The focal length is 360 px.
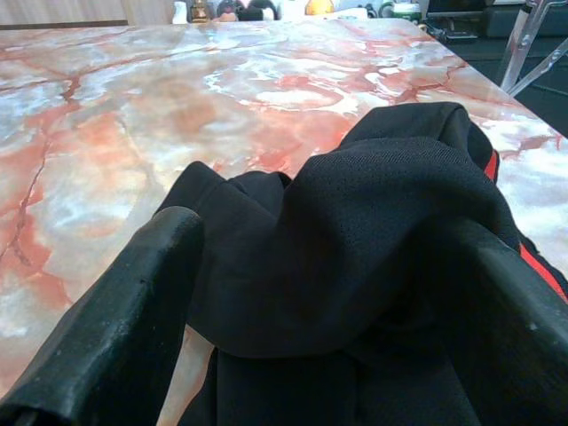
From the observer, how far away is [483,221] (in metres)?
0.083

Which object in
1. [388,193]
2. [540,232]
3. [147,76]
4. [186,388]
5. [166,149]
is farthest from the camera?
[147,76]

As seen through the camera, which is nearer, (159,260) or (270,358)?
(159,260)

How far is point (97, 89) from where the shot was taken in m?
0.378

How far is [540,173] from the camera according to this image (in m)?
0.239

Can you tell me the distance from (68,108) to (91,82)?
7.6 centimetres

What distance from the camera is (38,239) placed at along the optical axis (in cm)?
19.9

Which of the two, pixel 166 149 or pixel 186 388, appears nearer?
pixel 186 388

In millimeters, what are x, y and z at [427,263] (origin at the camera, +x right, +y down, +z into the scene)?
(34, 11, 86)

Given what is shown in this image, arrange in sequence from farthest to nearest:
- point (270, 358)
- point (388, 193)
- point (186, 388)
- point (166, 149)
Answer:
point (166, 149) → point (186, 388) → point (270, 358) → point (388, 193)

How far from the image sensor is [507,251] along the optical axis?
70 mm

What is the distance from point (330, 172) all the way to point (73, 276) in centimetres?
15.9

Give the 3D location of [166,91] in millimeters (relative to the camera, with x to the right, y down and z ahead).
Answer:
(-126, -130, 368)

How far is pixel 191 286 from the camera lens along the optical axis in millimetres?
85

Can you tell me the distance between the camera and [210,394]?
0.401ft

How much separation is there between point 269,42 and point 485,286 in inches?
21.05

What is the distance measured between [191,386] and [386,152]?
0.109 meters

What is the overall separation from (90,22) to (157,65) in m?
0.599

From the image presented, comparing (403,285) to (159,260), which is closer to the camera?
(159,260)

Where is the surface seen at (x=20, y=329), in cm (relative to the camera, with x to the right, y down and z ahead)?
(-11.8, 5.0, 15.5)

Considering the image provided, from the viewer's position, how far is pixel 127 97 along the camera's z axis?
0.358 m

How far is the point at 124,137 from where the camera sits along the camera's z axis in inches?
11.38

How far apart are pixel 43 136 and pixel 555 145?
1.344 feet
